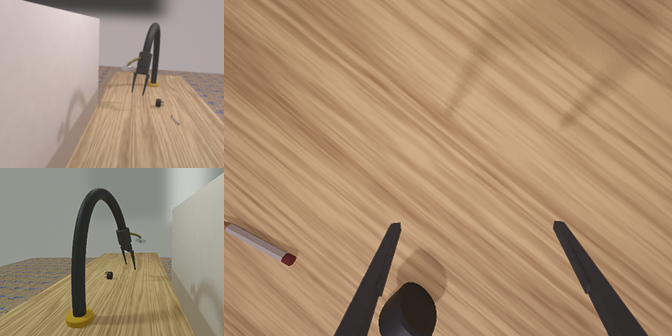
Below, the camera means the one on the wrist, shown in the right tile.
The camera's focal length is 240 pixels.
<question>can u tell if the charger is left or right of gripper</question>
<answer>left</answer>
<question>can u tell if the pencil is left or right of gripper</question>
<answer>left</answer>
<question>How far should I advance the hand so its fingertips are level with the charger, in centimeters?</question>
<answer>1.1</answer>
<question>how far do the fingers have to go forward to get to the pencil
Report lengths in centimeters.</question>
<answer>7.3</answer>
